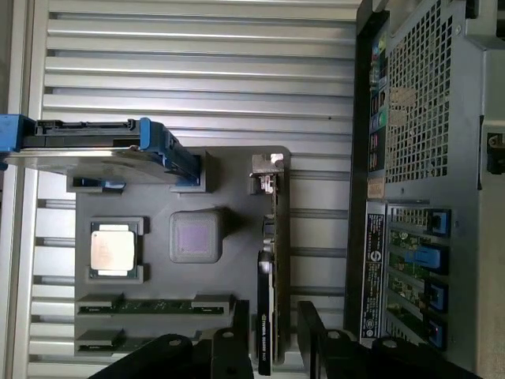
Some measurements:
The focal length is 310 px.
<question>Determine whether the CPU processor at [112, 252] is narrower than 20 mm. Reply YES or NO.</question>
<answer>NO.</answer>
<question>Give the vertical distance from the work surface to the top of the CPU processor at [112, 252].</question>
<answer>22 mm.</answer>
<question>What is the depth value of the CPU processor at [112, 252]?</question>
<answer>293 mm.</answer>
